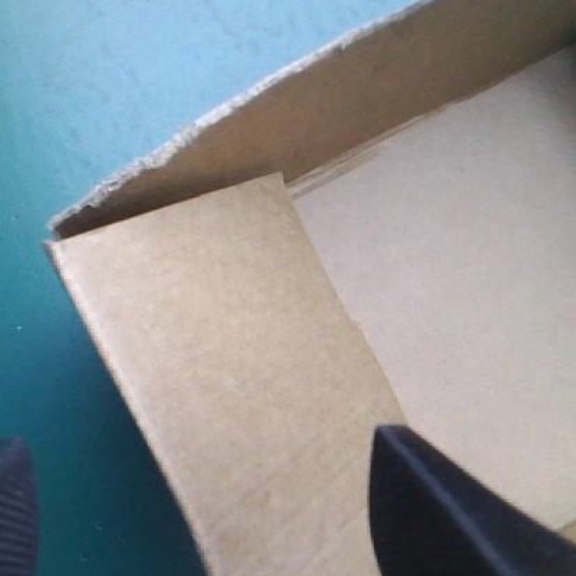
Only counting the approach direction, the box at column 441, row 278 is forward of the fingertip plane by 0.166 m.
The side of the gripper that the box is on is the right.
